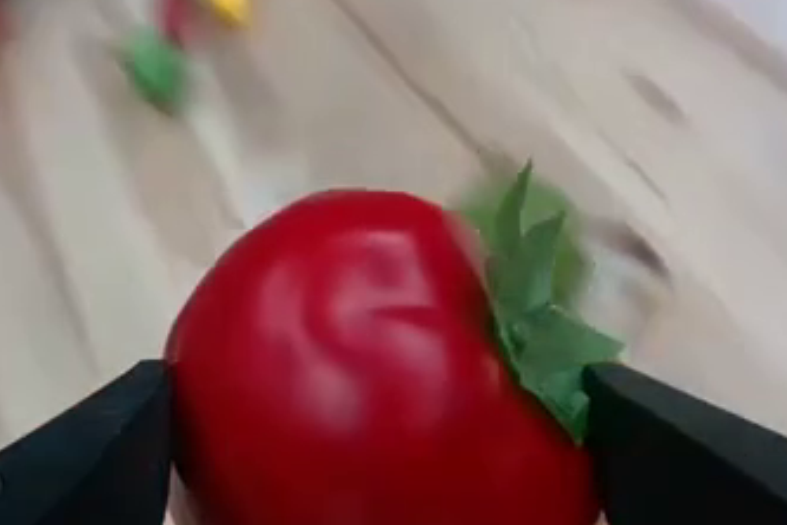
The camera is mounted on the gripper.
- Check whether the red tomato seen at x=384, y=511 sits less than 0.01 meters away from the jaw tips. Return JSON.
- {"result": false}
